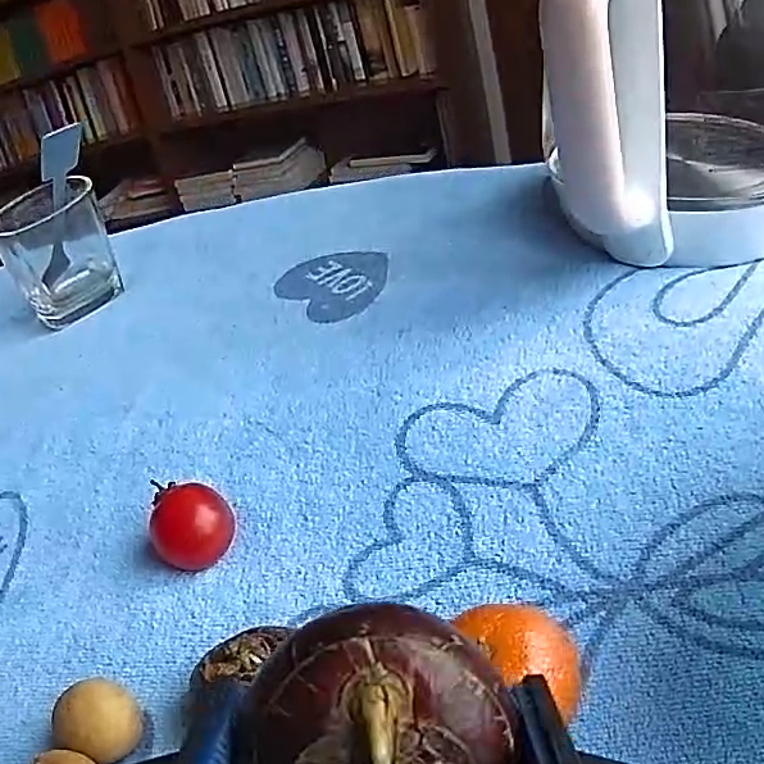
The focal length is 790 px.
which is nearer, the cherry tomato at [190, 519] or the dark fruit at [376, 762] The dark fruit.
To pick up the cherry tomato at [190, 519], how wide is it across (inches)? 1 inch.
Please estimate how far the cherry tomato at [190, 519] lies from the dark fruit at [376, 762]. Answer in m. 0.18 meters.
